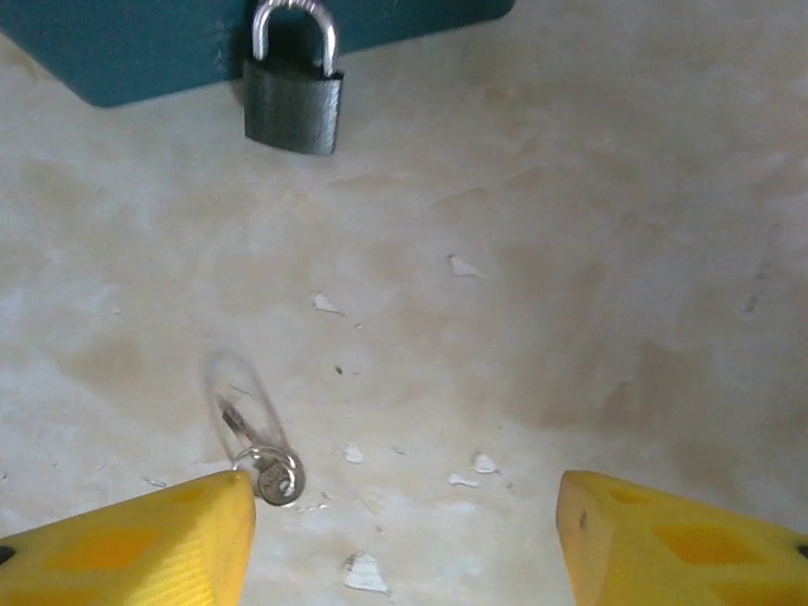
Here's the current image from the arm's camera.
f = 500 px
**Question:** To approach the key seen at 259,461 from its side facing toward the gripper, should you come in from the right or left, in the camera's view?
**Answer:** right

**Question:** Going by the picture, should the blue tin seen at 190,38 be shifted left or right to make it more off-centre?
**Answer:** left

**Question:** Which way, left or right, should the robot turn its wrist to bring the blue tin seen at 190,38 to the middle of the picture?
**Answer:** left

